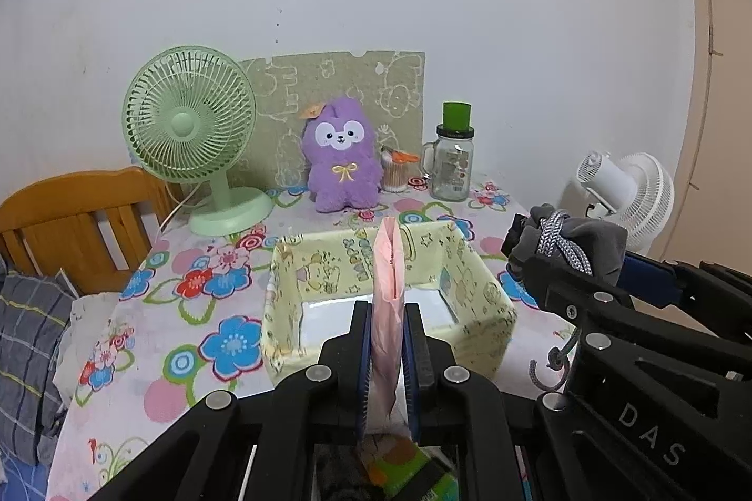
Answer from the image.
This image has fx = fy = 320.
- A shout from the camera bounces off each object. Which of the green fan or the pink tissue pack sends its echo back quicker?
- The pink tissue pack.
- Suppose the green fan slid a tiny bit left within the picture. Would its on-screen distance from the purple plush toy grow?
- Yes.
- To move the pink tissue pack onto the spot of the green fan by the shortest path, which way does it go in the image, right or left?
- Left.
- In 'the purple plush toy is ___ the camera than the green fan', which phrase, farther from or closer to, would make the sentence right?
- Farther from.
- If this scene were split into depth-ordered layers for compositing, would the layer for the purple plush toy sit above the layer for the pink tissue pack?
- No.
